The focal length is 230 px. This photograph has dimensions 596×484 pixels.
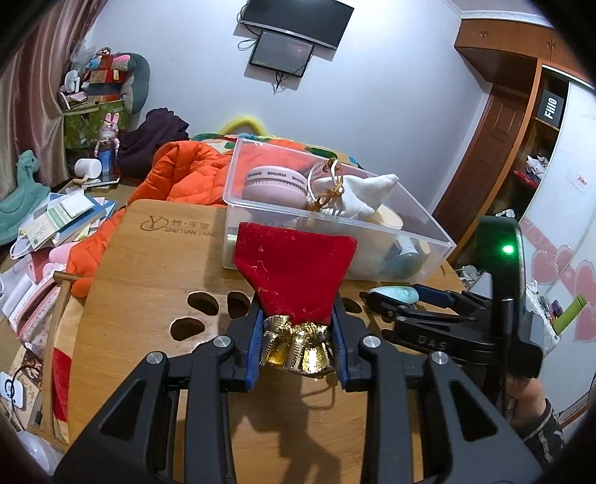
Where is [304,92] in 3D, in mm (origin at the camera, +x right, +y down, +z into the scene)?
(50, -1109, 1459)

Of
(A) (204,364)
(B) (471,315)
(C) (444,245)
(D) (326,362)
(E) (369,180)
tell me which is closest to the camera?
(A) (204,364)

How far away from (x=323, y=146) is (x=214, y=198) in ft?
5.467

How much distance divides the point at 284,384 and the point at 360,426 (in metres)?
0.067

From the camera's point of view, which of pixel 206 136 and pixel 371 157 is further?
pixel 371 157

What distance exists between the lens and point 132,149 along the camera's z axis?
2.154ft

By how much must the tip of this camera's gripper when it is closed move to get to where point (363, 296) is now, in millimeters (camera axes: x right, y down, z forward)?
(67, 23, 96)

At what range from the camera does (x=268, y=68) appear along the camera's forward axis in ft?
4.167

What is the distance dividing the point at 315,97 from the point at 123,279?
1.772 meters

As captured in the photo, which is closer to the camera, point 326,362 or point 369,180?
point 326,362

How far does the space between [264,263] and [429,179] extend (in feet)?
8.415

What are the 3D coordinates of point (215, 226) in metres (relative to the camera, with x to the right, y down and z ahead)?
(-0.089, -0.015, 0.233)

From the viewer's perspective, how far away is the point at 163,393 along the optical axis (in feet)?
0.169

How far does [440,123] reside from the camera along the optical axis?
5.610ft

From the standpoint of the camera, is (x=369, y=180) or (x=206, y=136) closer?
(x=369, y=180)

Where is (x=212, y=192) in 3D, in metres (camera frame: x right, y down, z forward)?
(-0.122, -0.068, 0.303)

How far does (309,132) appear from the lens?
1679 mm

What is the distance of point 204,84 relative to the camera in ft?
4.179

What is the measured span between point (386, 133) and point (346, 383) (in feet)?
6.891

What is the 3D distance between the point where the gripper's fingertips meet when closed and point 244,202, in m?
0.075

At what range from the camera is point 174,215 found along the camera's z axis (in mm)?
223

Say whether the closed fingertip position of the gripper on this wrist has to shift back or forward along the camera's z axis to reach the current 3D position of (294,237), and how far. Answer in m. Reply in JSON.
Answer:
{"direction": "back", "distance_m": 0.021}

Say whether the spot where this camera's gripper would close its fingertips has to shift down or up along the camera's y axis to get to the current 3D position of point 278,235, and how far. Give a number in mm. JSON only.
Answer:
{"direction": "up", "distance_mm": 37}

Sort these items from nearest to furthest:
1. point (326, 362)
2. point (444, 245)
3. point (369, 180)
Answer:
point (326, 362) → point (369, 180) → point (444, 245)

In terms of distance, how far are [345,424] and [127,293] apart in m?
0.189

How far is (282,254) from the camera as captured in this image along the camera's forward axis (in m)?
0.107

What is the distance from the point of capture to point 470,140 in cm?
176.3
